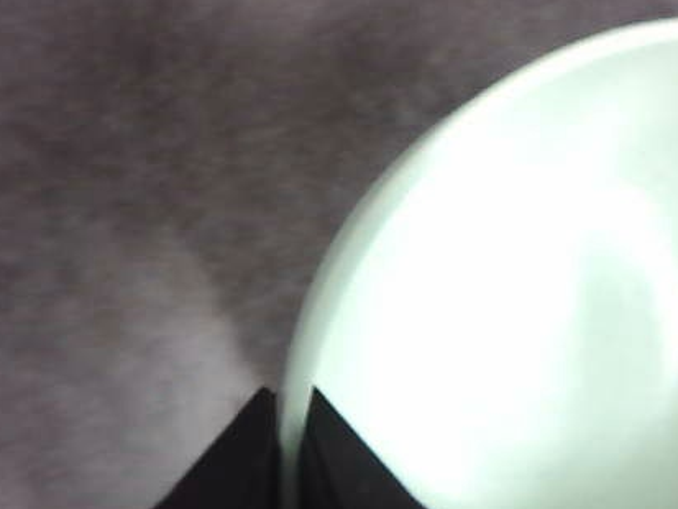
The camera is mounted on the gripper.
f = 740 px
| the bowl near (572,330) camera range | 0.167m |
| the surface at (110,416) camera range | 0.159m |
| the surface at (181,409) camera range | 0.162m |
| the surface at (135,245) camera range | 0.156m |
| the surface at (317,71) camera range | 0.162m |
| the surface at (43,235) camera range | 0.152m |
